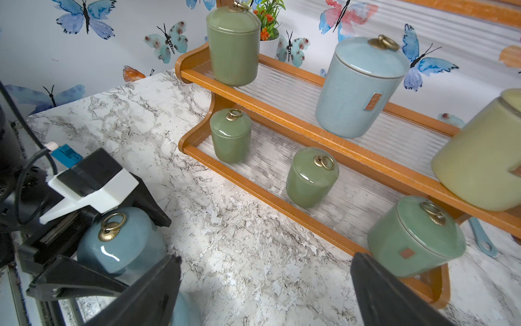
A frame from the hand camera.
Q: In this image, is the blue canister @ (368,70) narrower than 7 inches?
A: yes
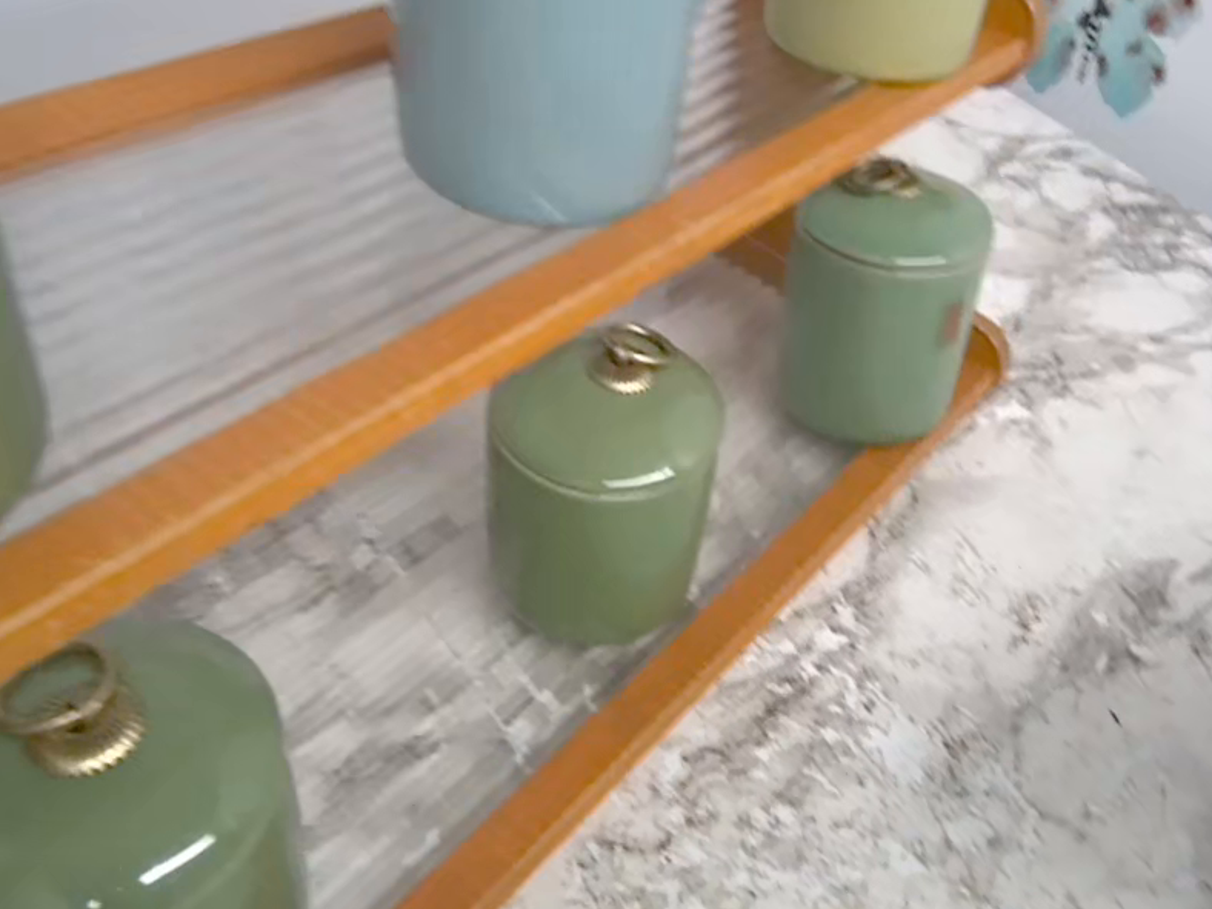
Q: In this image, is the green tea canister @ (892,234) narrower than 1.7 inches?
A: no
